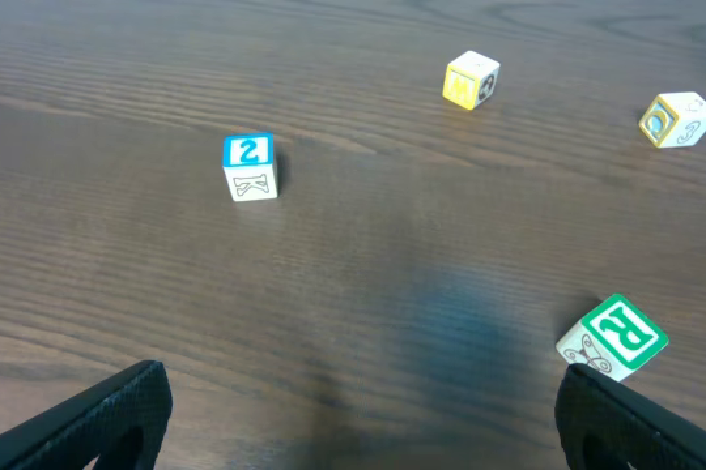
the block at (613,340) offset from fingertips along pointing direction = 3.2 inches
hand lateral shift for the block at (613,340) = 4.5 inches right
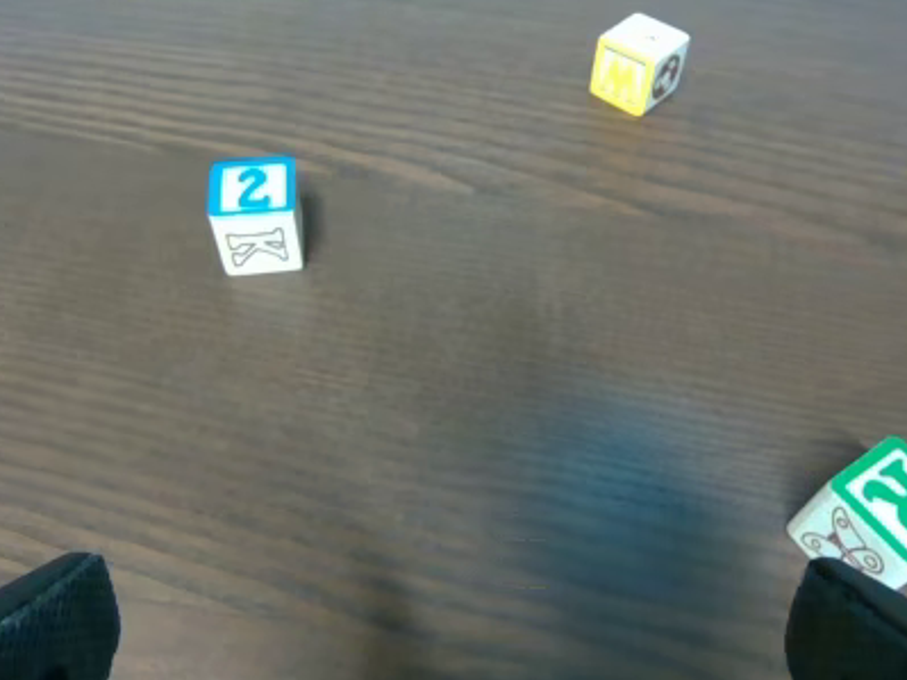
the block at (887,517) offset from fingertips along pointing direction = 3.2 inches
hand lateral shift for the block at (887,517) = 4.5 inches right
